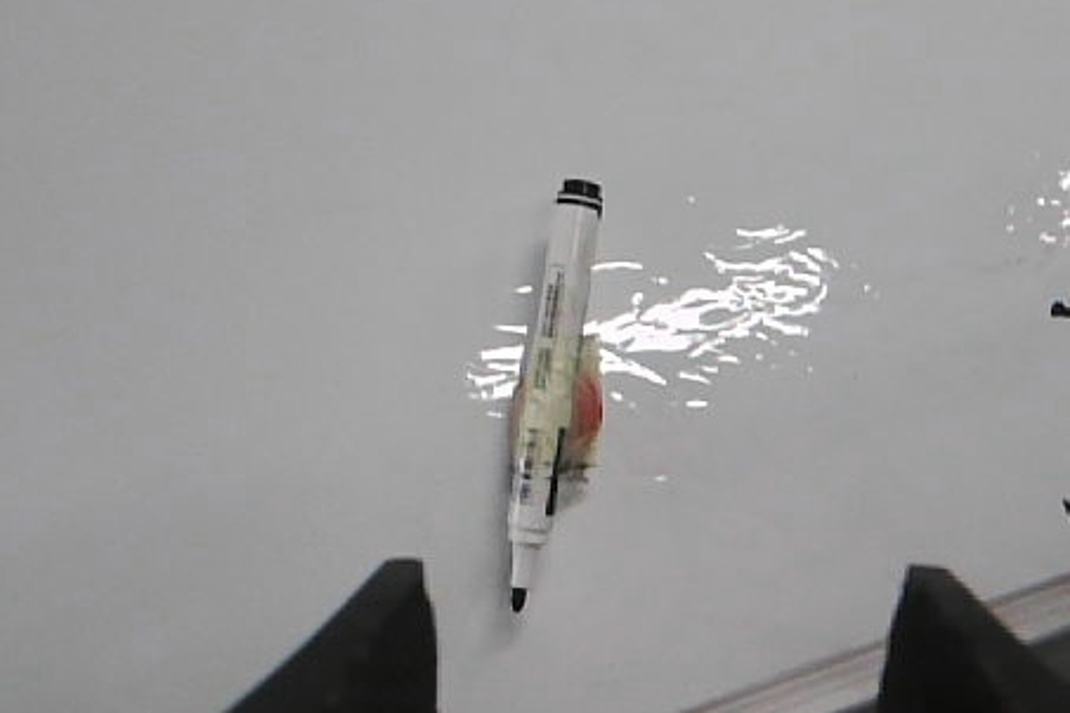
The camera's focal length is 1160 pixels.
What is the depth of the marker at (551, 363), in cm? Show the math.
True size ≈ 13.9 cm
Edges: (515, 610), (578, 180)
Size in pixels = sqrt((578 - 515)^2 + (610 - 180)^2) = 435 px
Depth = focal length * true size / size in pixels = 1160 * 13.9 / 435 = 37.1 cm
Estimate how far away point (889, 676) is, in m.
0.113
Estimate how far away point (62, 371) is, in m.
0.364
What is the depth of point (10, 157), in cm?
36.8
